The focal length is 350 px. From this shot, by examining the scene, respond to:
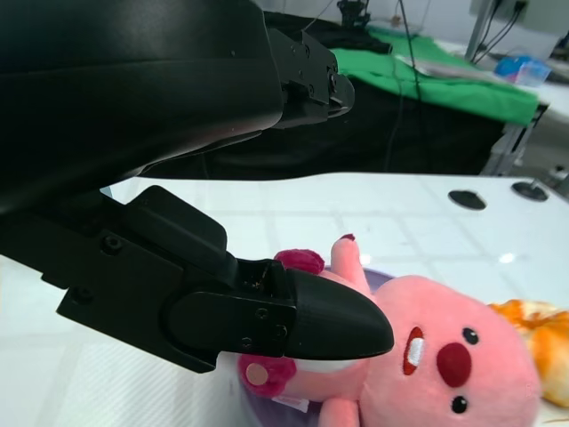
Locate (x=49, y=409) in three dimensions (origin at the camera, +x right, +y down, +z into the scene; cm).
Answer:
(-16.7, 13.6, 24.3)

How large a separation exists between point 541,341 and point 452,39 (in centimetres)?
194.4

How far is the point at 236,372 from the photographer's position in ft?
0.93

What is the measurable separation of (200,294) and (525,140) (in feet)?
3.37

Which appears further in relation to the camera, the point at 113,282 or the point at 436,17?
the point at 436,17

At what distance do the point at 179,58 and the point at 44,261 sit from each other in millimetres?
54

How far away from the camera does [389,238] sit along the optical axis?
1.509ft

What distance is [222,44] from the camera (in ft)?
0.23

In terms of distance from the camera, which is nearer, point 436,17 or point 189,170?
point 189,170

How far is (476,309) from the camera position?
0.23 metres

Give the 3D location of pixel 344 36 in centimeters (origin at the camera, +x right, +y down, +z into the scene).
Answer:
(16.4, -52.8, 104.1)

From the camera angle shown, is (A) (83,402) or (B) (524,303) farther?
(B) (524,303)

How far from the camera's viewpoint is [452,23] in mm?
1789

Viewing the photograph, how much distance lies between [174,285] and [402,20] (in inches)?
70.32

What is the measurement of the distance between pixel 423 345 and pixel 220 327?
0.15 m

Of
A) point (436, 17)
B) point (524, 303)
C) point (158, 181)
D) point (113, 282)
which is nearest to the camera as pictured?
point (113, 282)

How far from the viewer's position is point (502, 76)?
1122 millimetres

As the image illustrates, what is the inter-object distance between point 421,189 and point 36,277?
0.53 m

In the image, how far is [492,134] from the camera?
0.87 metres

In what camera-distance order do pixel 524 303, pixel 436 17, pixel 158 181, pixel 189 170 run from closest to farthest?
1. pixel 524 303
2. pixel 158 181
3. pixel 189 170
4. pixel 436 17

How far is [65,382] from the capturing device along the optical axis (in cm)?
25.9

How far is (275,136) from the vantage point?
2.669 feet

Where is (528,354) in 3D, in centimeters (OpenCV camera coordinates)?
(14.6, 8.6, 21.2)
